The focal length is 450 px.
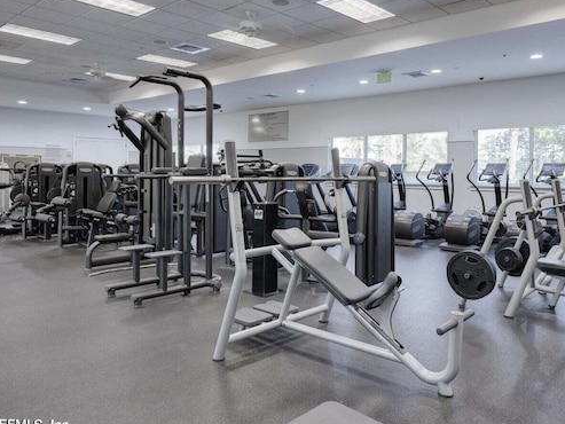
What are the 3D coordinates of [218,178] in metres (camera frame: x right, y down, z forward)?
(-0.39, -0.21, 2.75)

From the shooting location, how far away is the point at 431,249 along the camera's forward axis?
24.4 ft

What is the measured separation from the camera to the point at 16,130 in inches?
546

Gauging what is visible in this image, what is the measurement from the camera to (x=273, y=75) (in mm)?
8650

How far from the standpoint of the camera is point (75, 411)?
237cm

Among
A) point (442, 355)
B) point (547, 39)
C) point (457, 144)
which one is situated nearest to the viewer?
point (442, 355)

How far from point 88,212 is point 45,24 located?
3181 millimetres

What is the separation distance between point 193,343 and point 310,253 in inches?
44.6

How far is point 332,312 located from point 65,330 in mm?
2140

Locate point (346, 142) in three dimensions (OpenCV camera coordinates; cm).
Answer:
(165, -177, 1133)

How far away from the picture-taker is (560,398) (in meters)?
2.41

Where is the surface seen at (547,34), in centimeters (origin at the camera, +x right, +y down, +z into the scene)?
(351, -235, 569)

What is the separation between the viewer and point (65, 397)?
8.30 feet

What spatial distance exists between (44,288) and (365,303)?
3771mm

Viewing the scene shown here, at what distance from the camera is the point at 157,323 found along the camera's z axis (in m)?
3.76

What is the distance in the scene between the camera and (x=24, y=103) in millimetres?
12890

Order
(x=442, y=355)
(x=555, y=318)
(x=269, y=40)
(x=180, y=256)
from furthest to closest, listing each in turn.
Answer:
(x=269, y=40)
(x=180, y=256)
(x=555, y=318)
(x=442, y=355)

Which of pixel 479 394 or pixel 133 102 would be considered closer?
pixel 479 394

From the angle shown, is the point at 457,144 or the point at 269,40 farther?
the point at 457,144

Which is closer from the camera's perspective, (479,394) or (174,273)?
(479,394)

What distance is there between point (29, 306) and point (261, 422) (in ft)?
9.83

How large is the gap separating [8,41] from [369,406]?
9.00 meters

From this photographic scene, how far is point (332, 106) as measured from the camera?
11353 mm
